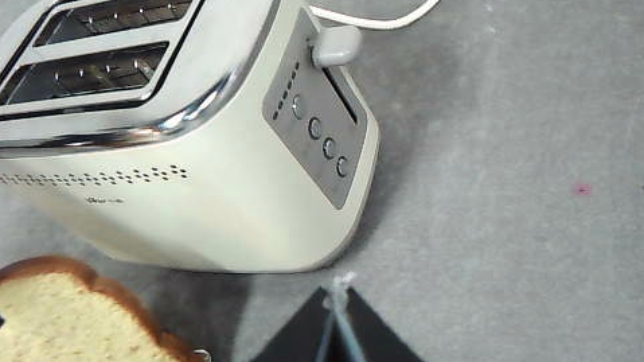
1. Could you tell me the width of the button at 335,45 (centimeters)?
2.8 centimeters
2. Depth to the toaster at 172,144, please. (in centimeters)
31.5 centimeters
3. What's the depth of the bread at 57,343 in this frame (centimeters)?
34.1 centimeters
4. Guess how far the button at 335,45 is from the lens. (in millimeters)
360 millimeters
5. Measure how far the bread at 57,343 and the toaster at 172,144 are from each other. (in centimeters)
13.4 centimeters
